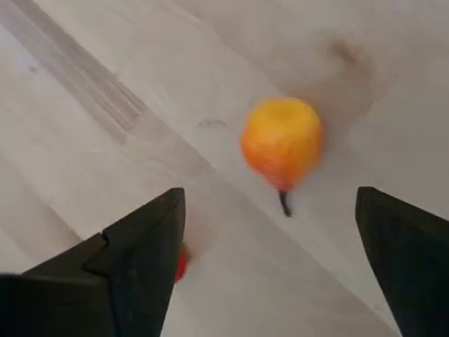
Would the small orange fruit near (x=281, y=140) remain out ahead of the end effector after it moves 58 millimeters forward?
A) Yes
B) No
B)
